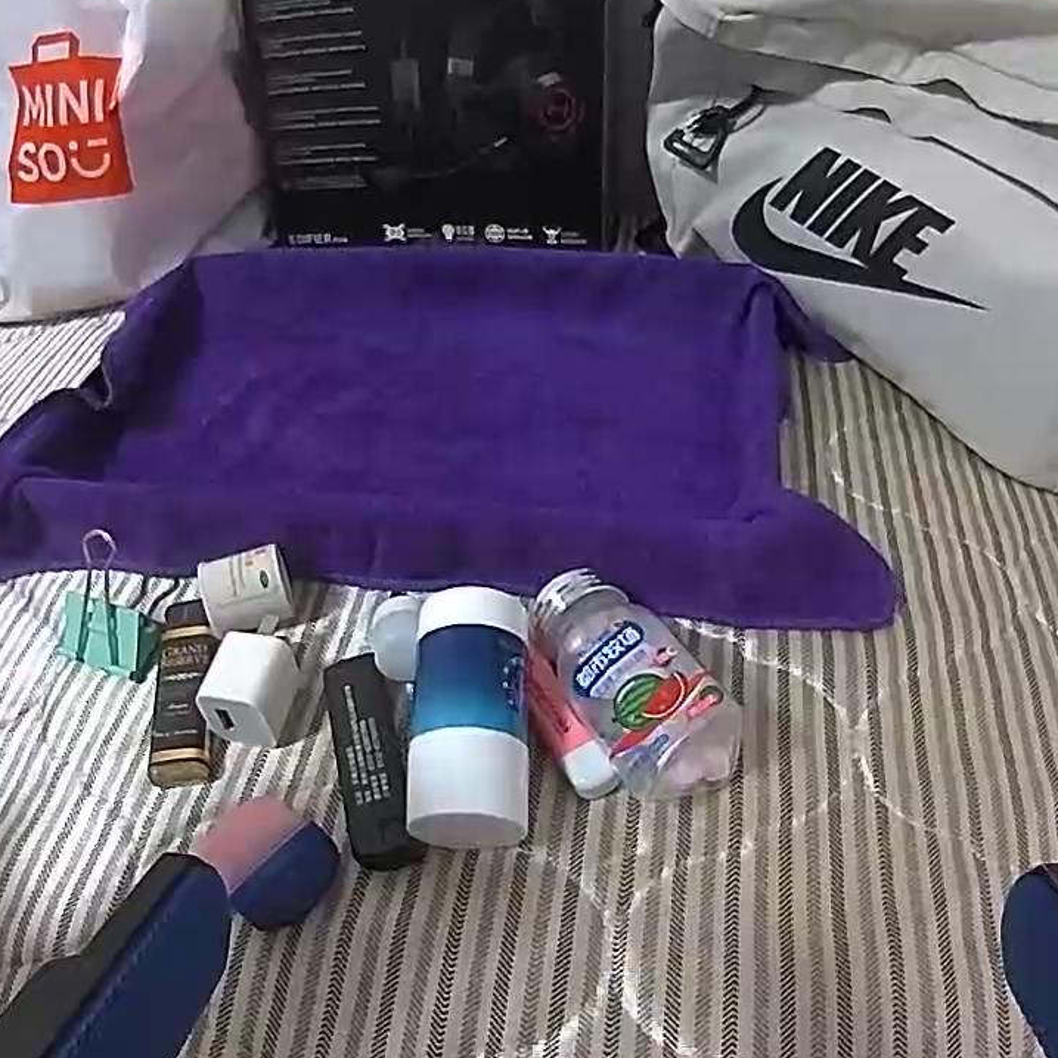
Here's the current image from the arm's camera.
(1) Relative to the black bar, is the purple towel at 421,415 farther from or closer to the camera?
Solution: farther
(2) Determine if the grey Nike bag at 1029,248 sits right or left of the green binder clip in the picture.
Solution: right
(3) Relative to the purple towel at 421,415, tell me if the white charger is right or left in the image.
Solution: left
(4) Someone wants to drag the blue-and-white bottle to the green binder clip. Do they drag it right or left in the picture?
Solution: left
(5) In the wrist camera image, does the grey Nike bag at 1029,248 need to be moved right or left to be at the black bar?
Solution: left
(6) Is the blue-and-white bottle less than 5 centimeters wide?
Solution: yes
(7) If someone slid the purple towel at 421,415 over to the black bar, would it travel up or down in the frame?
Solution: down
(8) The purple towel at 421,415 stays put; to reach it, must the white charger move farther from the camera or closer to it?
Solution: farther
